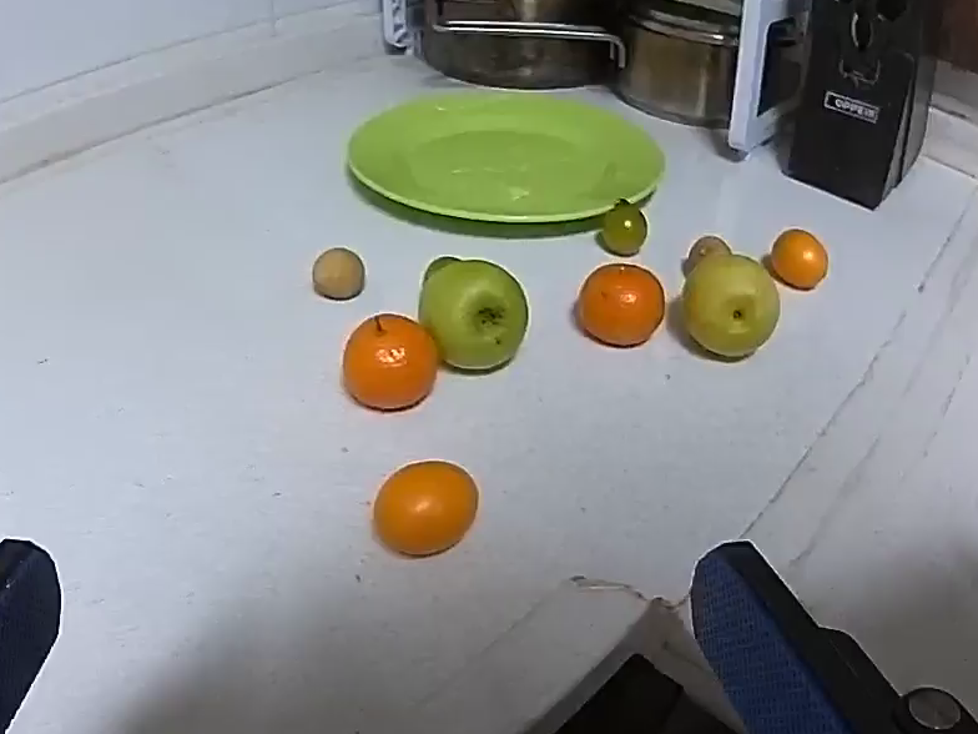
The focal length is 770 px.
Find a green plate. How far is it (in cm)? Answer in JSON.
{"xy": [498, 159], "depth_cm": 53.9}
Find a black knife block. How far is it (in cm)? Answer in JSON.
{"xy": [872, 53], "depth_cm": 43.1}
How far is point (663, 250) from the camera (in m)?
0.44
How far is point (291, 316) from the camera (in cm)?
40.1
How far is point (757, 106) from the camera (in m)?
0.52
